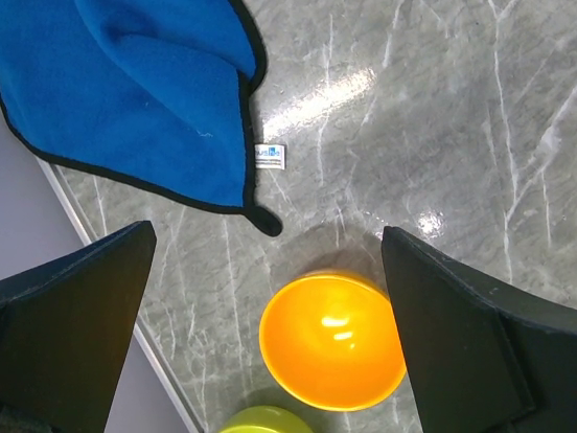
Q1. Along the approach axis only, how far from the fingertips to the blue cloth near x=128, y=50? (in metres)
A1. 0.197 meters

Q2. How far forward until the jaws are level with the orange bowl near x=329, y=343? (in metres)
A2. 0.035 meters

